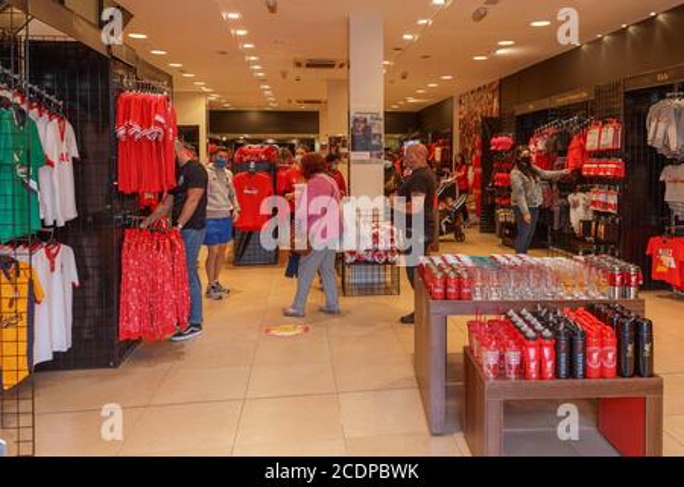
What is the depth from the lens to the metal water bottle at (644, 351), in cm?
289.5
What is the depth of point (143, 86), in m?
5.441
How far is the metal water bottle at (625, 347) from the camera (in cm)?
291.0
